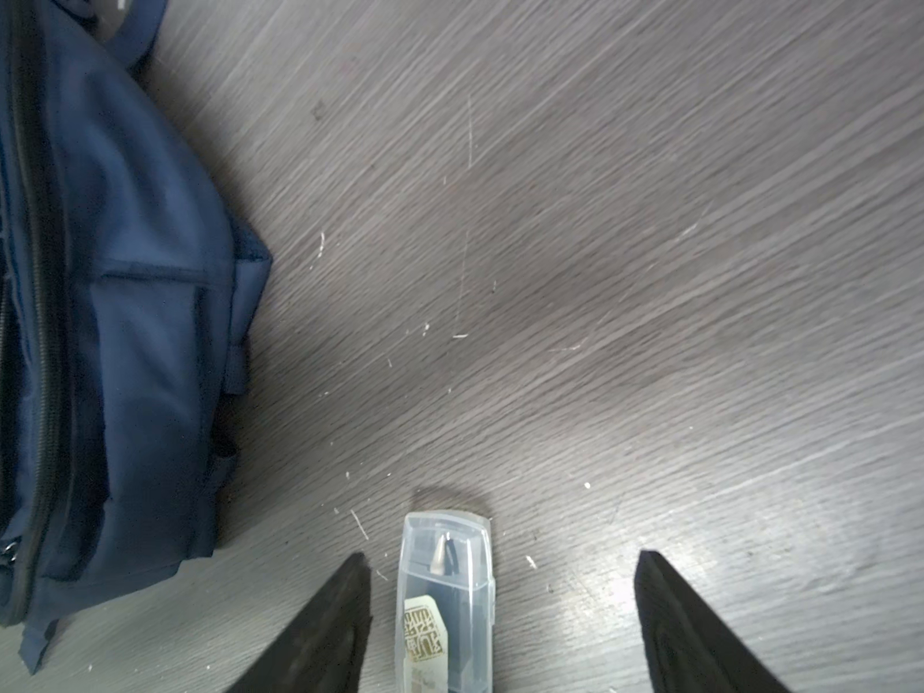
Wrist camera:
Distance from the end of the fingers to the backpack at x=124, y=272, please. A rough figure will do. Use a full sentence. The straight-line distance between the gripper tips and the backpack is 203 mm.
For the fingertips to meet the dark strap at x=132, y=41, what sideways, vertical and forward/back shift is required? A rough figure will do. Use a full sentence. The fingertips will meet the dark strap at x=132, y=41 after a gripper-frame move of 231 mm to the left, 137 mm up and 217 mm forward.
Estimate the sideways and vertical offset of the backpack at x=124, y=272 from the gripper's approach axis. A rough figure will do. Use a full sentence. The in-plane displacement from the gripper axis to the backpack at x=124, y=272 amounts to 172 mm to the left and 40 mm up.
